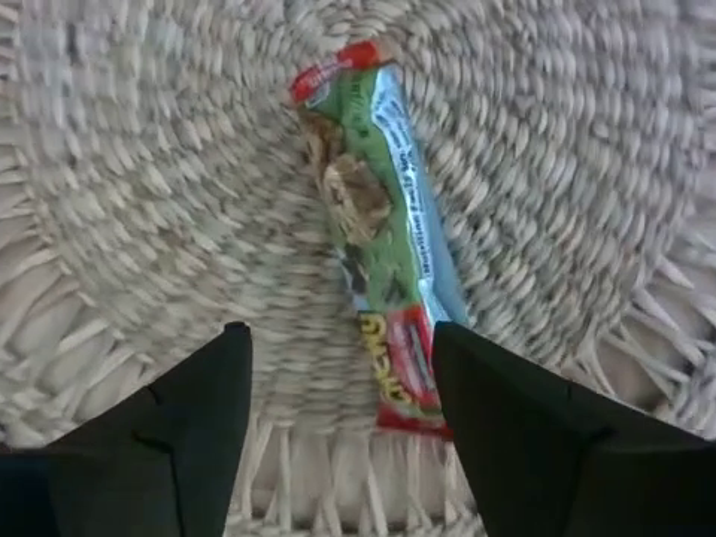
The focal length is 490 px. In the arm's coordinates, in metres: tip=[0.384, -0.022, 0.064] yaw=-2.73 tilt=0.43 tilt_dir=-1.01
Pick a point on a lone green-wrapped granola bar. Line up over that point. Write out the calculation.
Lone green-wrapped granola bar: at (378, 224)
Where the gripper would land: (348, 328)
Offset right in the image ≈ 0.008 m
Offset up in the image ≈ 0.034 m
Image right, in the arm's axes = (cos(yaw), sin(yaw)) = (cos(-2.73), sin(-2.73)) = (-0.916, -0.400)
Image up, in the arm's axes = (-sin(yaw), cos(yaw)) = (0.400, -0.916)
Move = offset right * image right + offset up * image up = 0.008 * (-0.916, -0.400) + 0.034 * (0.400, -0.916) = (0.006, -0.034) m
Target = tip + move = (0.384, -0.022) + (0.006, -0.034) = (0.390, -0.056) m
Distance to move = sqrt(0.006^2 + (-0.034)^2) = 0.035 m
Lined up before moving (within 0.02 m)? 0.035 >= 0.02, so no
